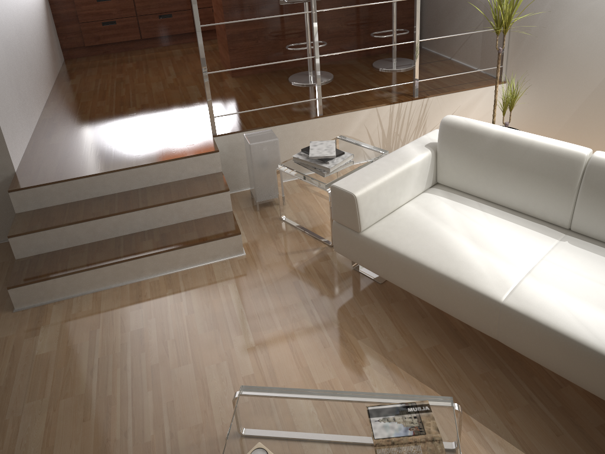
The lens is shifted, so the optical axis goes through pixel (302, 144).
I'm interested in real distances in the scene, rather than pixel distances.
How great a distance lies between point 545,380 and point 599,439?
0.88ft

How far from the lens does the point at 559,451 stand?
70.4 inches

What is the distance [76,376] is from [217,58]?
3613 mm

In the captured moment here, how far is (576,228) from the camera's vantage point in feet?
7.41

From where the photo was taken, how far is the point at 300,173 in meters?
2.97

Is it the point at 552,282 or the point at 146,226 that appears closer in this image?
the point at 552,282

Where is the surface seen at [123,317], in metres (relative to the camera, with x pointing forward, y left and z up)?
(2.56, 0.89, -0.86)

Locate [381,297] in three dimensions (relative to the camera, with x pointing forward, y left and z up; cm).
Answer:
(256, -39, -76)

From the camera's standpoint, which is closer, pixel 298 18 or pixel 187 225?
pixel 187 225

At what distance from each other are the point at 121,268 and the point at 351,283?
1225 mm

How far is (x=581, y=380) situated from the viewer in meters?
1.78

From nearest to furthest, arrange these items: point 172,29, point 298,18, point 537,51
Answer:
point 537,51, point 298,18, point 172,29

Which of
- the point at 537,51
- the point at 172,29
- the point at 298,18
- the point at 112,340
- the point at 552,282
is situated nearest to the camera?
the point at 552,282

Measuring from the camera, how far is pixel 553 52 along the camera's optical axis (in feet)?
11.5

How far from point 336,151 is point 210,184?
793 millimetres

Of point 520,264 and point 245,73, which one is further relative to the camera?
point 245,73

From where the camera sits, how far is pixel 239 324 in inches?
96.7

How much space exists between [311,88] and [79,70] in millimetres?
2627

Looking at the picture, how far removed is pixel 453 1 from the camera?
4492mm

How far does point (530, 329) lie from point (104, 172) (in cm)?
237

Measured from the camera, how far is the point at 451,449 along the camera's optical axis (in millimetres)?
1566

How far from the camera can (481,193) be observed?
2.56m

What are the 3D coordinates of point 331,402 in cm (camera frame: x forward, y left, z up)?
(174, -10, -87)
